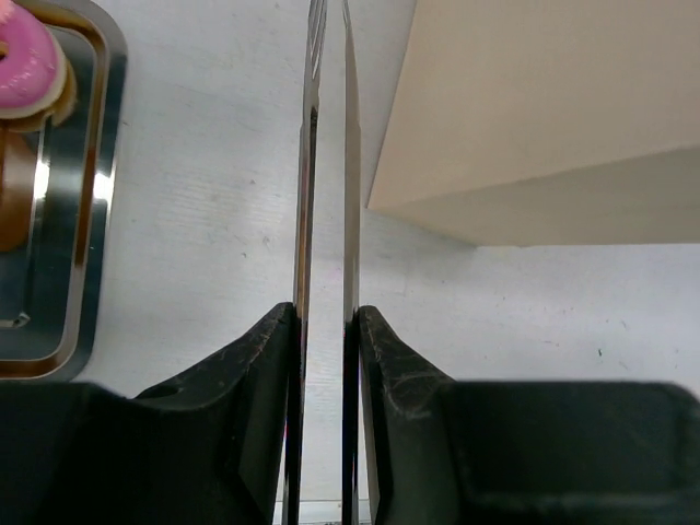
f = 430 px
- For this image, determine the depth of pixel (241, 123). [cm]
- 32.2 cm
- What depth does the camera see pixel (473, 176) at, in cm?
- 23.5 cm
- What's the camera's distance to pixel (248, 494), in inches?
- 3.1 in
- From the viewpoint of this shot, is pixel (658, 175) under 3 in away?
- no
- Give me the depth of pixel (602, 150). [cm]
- 16.4 cm
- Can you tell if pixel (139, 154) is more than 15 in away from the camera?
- no
